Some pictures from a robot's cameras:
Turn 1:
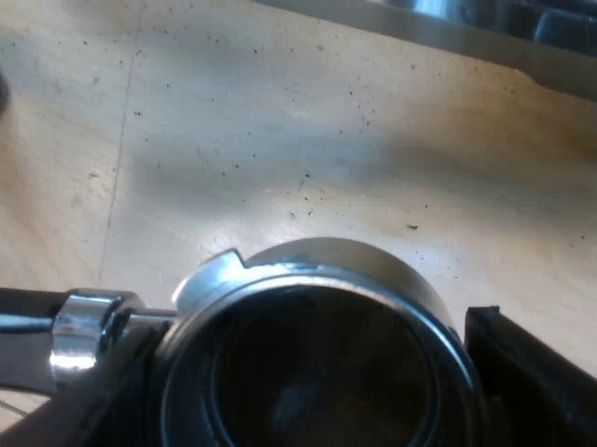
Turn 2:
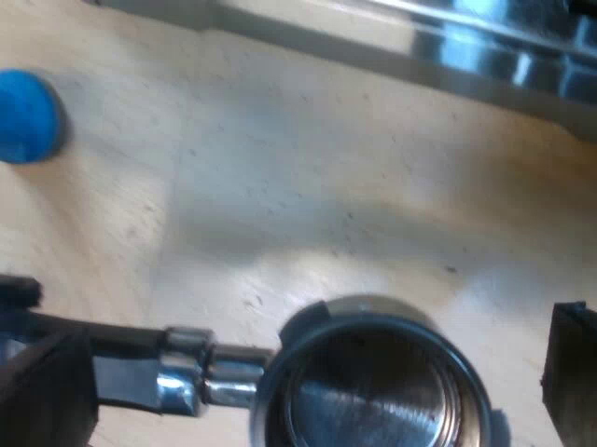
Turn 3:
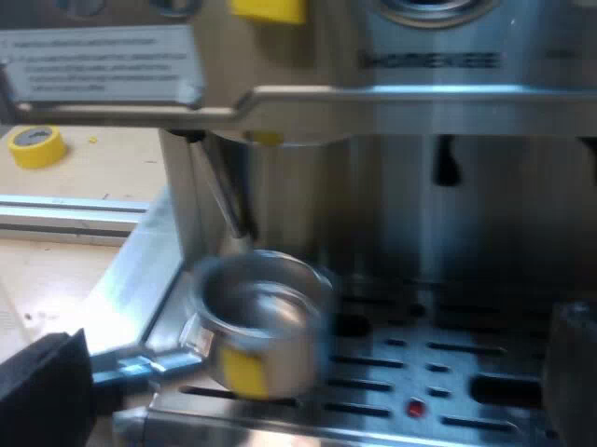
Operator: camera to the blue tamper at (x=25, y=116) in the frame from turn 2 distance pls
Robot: About 0.291 m
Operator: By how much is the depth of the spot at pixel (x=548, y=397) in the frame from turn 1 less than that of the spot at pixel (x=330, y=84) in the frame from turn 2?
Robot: 0.187 m
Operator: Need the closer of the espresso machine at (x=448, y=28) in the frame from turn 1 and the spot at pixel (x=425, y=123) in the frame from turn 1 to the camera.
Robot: The espresso machine at (x=448, y=28) in the frame from turn 1
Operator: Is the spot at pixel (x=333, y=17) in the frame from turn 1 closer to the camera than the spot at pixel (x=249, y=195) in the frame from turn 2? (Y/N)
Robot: Y
